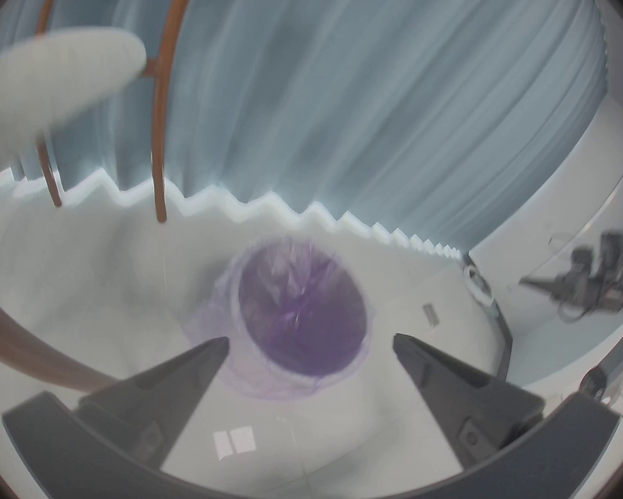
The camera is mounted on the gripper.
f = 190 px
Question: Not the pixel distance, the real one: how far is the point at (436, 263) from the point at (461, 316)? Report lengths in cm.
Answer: 42.2

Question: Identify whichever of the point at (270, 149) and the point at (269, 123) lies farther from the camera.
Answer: point at (270, 149)

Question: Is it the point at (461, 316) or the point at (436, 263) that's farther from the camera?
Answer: point at (436, 263)

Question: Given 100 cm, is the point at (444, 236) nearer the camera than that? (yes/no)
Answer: No.

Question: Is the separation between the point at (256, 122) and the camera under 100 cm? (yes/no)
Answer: Yes.

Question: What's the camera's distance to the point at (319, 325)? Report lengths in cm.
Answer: 32.0

